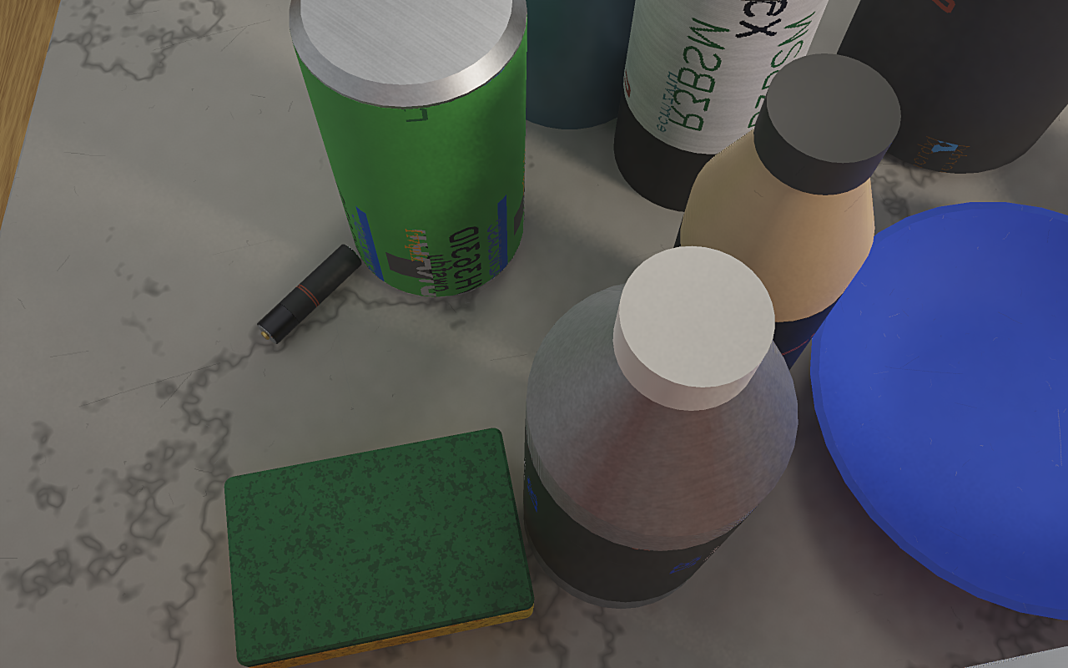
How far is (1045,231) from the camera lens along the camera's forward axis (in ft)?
1.152

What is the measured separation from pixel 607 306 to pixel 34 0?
4.722 ft

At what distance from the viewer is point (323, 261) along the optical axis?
14.10 inches

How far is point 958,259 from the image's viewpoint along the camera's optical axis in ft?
1.169

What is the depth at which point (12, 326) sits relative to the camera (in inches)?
13.93

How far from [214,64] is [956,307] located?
0.314 meters

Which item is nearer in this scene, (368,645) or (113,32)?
(368,645)

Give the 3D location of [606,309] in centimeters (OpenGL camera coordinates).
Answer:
(1.6, 0.6, -21.8)

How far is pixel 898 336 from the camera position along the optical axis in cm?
35.2

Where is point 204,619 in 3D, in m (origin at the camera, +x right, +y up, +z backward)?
(-0.108, -0.093, -0.313)

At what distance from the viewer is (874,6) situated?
0.356 m

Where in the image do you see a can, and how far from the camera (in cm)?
(422,131), 26.4 cm

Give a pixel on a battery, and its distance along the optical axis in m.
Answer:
(309,294), 0.350 m

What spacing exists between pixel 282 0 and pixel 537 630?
0.943ft

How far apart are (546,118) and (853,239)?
0.179m

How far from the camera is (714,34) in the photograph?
28.9 centimetres

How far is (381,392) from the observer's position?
1.135ft

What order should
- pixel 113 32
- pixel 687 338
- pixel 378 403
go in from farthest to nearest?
pixel 113 32 → pixel 378 403 → pixel 687 338

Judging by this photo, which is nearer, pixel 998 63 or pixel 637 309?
pixel 637 309
